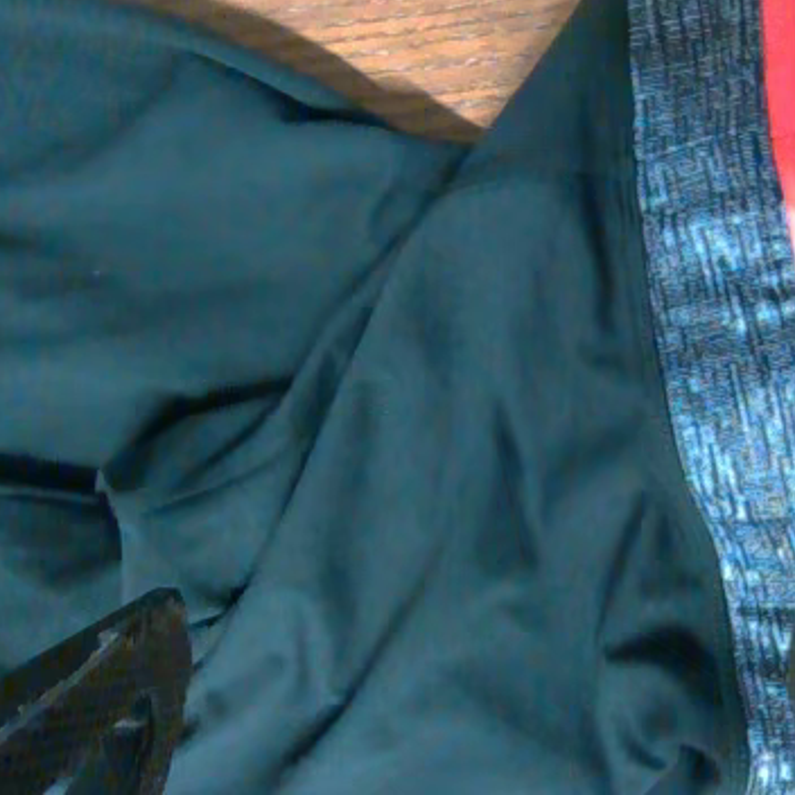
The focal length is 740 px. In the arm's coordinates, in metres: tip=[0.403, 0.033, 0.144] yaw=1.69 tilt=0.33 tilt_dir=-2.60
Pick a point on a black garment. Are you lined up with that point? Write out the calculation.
Black garment: pixel (188, 290)
Going straight down, the gripper lands at: (557, 431)
Gap right in the picture ≈ -0.130 m
Gap up in the picture ≈ 0.047 m
Picture right, in the arm's axes = (cos(yaw), sin(yaw)) = (cos(1.69), sin(1.69)) = (-0.119, 0.993)
Picture up, in the arm's axes = (-sin(yaw), cos(yaw)) = (-0.993, -0.119)
Move = gap right × picture right + gap up × picture up = -0.130 × (-0.119, 0.993) + 0.047 × (-0.993, -0.119) = (-0.031, -0.135) m
Goal = tip + move = (0.403, 0.033) + (-0.031, -0.135) = (0.372, -0.102) m
Distance to move = √((-0.031)² + (-0.135)²) = 0.139 m
Lined up (within 0.02 m)? 0.139 ≥ 0.02, so no
